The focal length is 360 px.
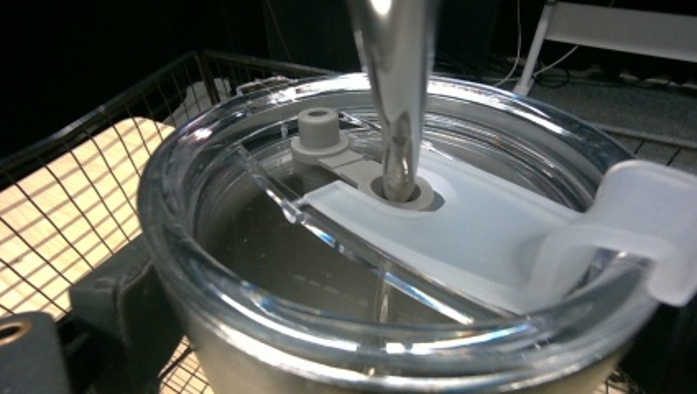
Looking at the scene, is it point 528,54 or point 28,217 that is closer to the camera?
point 28,217

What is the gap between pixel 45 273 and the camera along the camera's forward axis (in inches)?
12.12

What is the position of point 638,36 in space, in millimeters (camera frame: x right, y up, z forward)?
(1154, 635, 1409)

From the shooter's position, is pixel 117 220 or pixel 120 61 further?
pixel 120 61

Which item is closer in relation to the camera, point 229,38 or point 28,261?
point 28,261

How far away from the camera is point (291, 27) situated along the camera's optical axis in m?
1.339

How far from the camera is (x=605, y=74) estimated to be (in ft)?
5.664

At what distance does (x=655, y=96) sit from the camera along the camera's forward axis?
162.8 centimetres

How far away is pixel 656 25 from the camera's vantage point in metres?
1.375

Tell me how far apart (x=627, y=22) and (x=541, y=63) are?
1.234 ft

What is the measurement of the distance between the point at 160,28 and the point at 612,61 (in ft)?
6.450

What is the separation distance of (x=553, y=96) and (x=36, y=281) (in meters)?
1.915

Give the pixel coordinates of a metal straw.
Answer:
[395,84]

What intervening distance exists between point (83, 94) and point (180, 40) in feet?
1.370

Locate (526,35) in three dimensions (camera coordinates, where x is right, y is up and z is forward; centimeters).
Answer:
(79.1, 71.4, 156.9)

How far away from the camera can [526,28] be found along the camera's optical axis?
155.0 centimetres

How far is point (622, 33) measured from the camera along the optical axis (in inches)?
56.06

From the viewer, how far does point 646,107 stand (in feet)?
5.129
